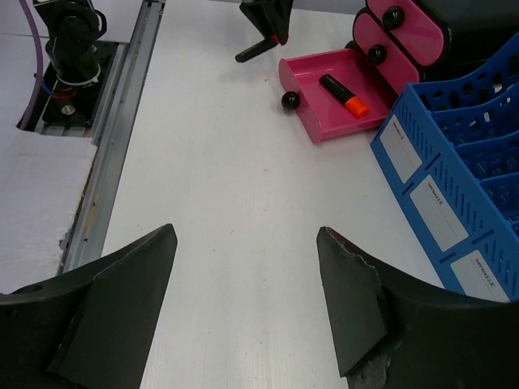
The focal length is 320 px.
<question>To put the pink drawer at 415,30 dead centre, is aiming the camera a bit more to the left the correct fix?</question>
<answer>no</answer>
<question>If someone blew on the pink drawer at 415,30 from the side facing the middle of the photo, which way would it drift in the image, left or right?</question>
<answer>right</answer>
